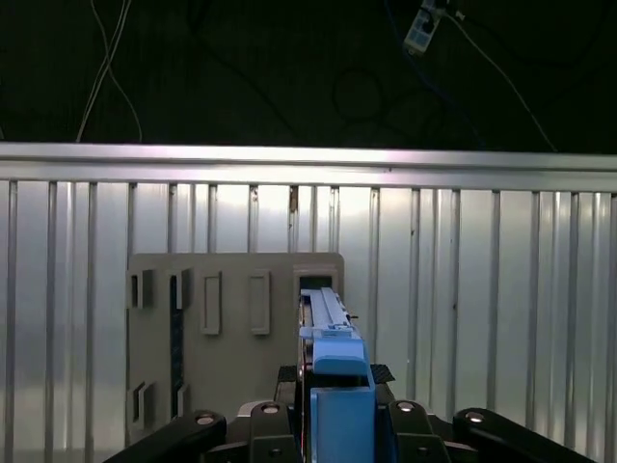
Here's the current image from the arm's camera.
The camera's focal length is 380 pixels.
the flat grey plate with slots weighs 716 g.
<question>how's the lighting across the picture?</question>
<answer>the metal surface is brightly lit, while the area at the top is very dark.</answer>
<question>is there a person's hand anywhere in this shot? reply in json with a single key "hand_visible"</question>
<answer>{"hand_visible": false}</answer>
<question>I'm wondering how far the spot @ 223,328 is from the spot @ 328,338. Answer in m. Tell me briefly.</question>
<answer>It comes to 0.249 m.</answer>
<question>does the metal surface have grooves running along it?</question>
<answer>yes, it does</answer>
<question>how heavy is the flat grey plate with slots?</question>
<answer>the grey plate weighs 716 g.</answer>
